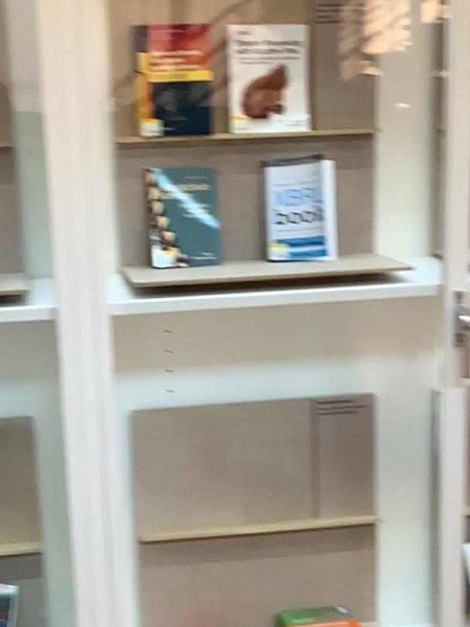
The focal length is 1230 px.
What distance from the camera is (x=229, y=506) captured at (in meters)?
3.01

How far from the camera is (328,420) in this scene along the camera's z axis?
9.91 feet

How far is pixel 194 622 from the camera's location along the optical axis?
119 inches

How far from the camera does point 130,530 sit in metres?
2.95

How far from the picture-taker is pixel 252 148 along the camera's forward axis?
2834 millimetres

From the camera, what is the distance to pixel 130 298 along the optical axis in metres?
2.61

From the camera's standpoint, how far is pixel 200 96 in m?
2.77

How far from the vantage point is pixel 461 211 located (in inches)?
104

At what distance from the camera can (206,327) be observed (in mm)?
2943
